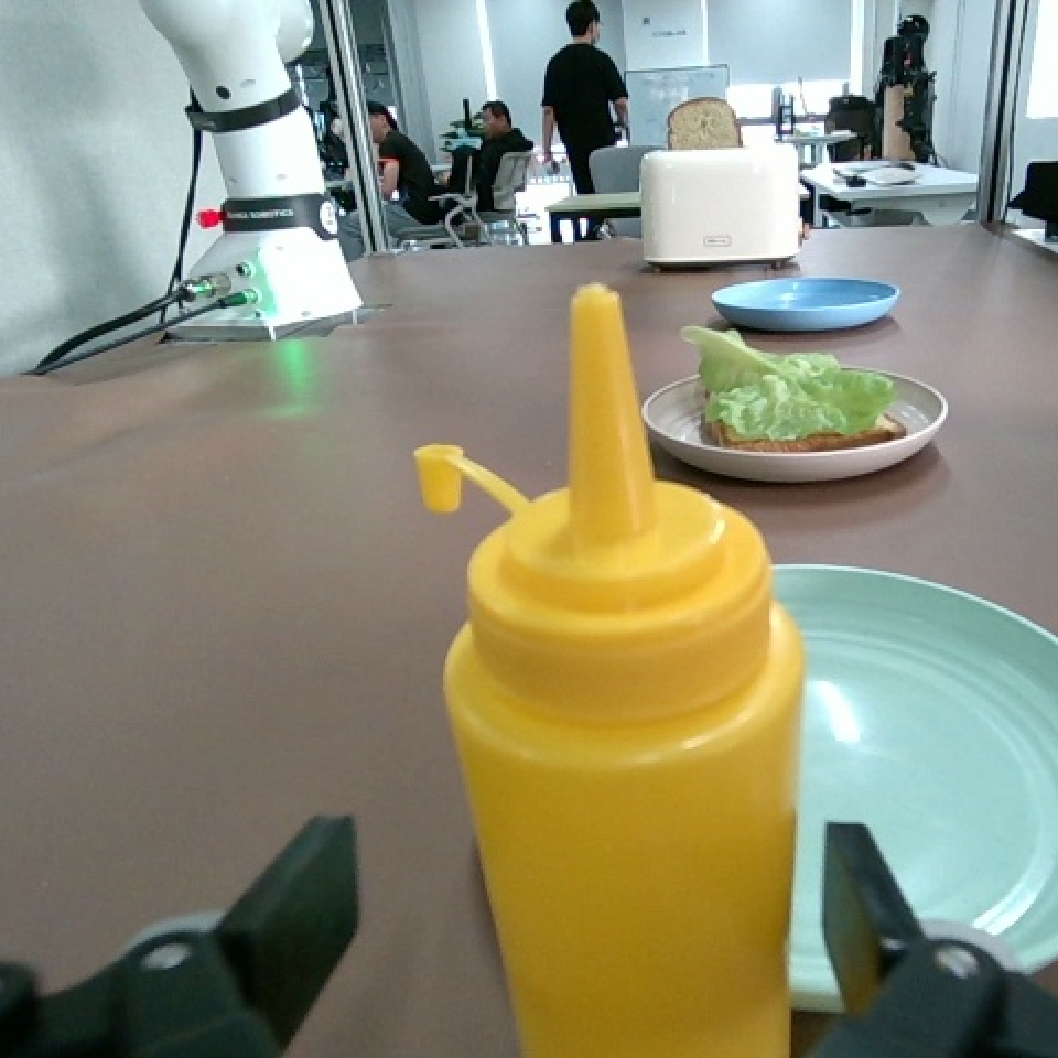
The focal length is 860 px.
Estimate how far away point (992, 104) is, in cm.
141.0
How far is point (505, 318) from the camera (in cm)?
101.1
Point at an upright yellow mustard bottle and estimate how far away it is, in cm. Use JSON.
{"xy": [629, 752], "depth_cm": 9.3}
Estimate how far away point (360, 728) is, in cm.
32.0
